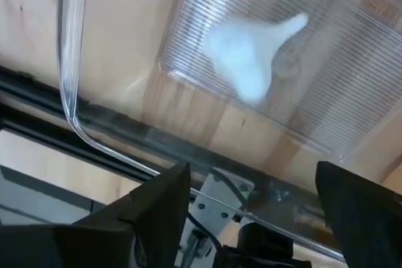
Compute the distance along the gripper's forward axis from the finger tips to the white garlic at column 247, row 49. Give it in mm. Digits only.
125
